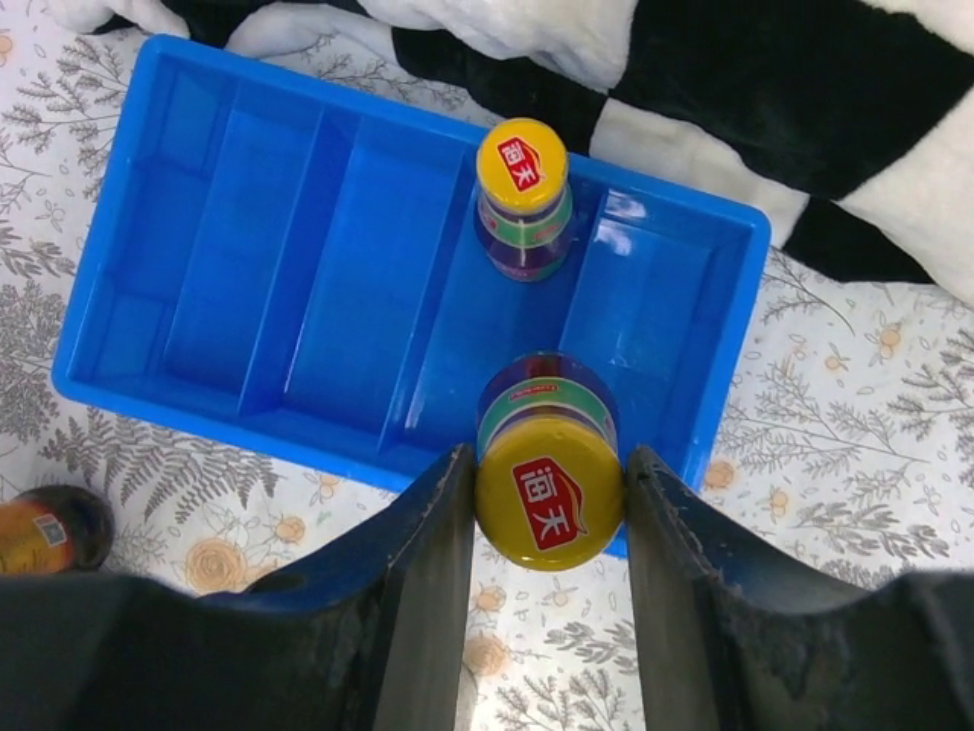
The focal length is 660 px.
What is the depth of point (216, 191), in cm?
42.2
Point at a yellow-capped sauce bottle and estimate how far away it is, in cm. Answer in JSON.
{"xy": [550, 472], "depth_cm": 13.5}
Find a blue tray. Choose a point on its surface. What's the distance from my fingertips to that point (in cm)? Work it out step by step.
Where the fingertips would meet: pixel (550, 454), depth ~ 14.9 cm
Blue tray: pixel (299, 320), depth ~ 41.9 cm
Forward = object depth - fingertip depth = 41.9 - 14.9 = 27.0 cm
Right of the fingertips ~ -16.2 cm
Down from the fingertips ~ -5.2 cm
Distance = sqrt(forward**2 + right**2 + down**2) = sqrt(27.0**2 + (-16.2)**2 + (-5.2)**2) = 31.9 cm
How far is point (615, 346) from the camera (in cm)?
43.0
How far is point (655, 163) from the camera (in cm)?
41.7
